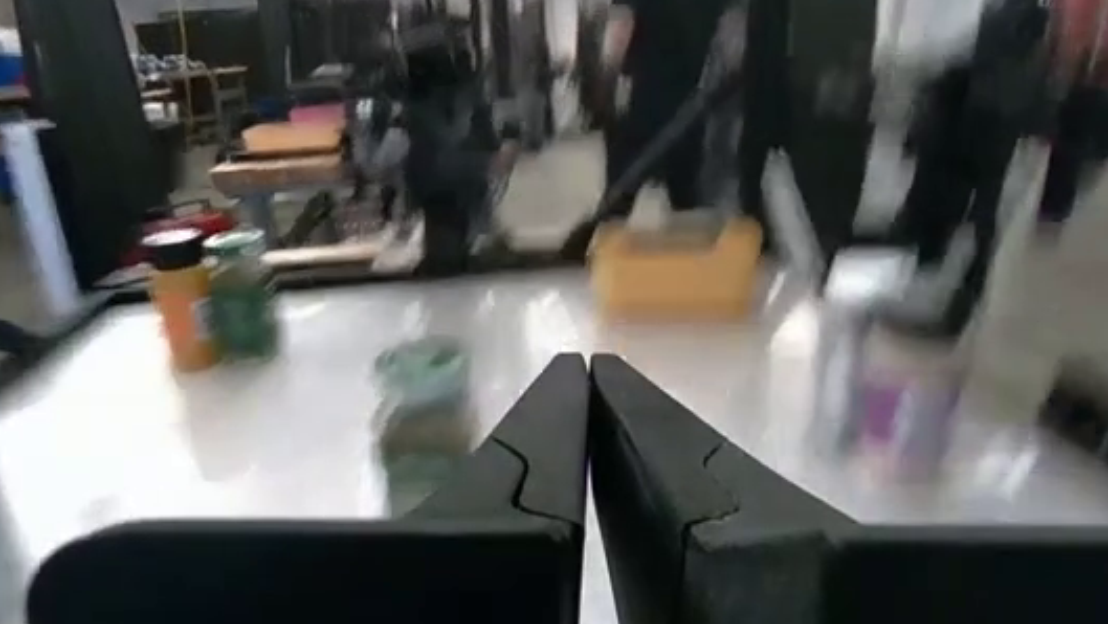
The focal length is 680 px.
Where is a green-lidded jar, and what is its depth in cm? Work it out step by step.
Location: (244, 323)
Edge pixels: (238, 229), (245, 358)
Span in the image = √((245 − 238)² + (358 − 229)²) = 129 px
Real span ≈ 11.0 cm
Depth = focal length × real span / span in the image = 680 × 11.0 / 129 = 58.0 cm
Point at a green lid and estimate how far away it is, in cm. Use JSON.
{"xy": [235, 243], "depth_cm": 55.7}
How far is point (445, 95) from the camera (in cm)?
58.1
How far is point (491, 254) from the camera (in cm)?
79.2
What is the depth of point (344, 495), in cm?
39.7
